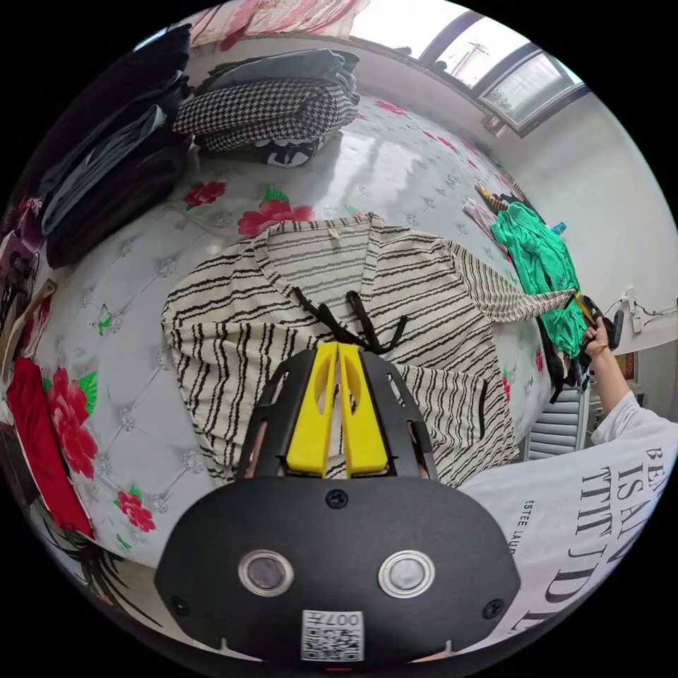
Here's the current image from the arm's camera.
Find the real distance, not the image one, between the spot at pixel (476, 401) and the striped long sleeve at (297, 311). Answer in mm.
That's roughly 376 mm.
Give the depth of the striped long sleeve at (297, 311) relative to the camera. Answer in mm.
It's about 277 mm away.
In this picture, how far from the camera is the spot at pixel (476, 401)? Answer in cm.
Depth: 33.9 cm.
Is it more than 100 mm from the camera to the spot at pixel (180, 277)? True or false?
True.
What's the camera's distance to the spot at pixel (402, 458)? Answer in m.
About 0.062 m.
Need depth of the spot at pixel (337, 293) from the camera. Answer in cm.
Somewhere near 30.3 cm.
